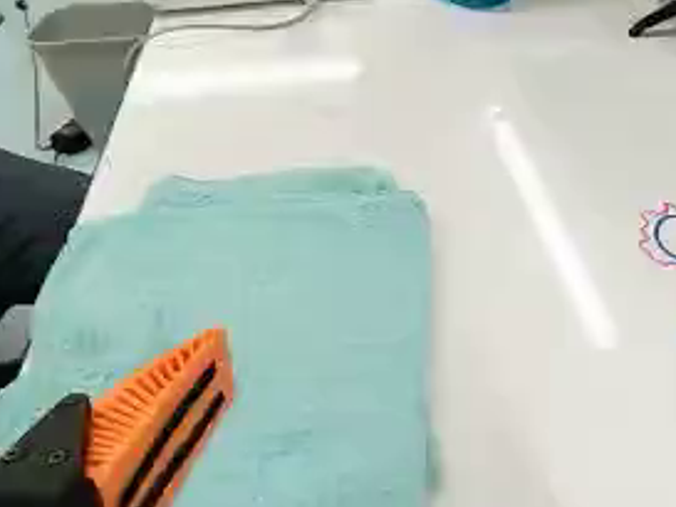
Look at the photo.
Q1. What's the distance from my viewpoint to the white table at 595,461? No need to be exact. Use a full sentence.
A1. The white table at 595,461 has a depth from the camera of 232mm.

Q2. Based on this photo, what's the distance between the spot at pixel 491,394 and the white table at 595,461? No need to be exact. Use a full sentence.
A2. The vector from the spot at pixel 491,394 to the white table at 595,461 has a length of 51mm.

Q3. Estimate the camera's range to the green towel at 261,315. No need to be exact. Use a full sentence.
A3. From where the picture was taken, the green towel at 261,315 is about 307mm away.

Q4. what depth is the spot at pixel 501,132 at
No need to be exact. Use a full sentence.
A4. The range from the camera to the spot at pixel 501,132 is 411mm.

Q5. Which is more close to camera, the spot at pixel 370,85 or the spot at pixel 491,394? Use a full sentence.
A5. Of the spot at pixel 370,85 and the spot at pixel 491,394, the camera is closer to the spot at pixel 491,394.

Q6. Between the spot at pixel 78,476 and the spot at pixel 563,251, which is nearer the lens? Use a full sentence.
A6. The spot at pixel 563,251 and the spot at pixel 78,476 differ in depth, and the closer of them is the spot at pixel 78,476.

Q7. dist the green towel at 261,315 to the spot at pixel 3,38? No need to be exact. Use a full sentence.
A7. From the green towel at 261,315 to the spot at pixel 3,38 it is 2753mm.

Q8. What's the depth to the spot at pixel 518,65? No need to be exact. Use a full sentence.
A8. Measured from the camera, the spot at pixel 518,65 is 483mm away.

